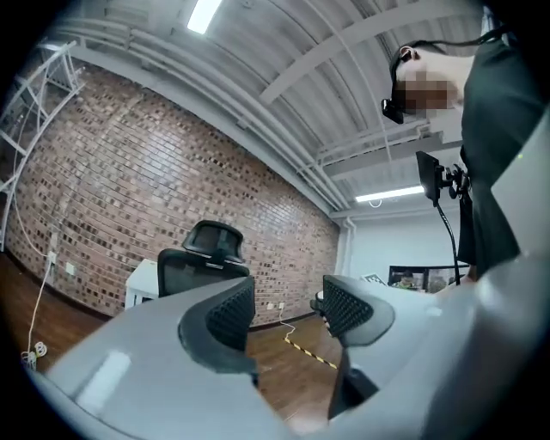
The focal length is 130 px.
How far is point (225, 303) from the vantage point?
5.9 cm

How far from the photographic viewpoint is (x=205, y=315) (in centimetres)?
4.4
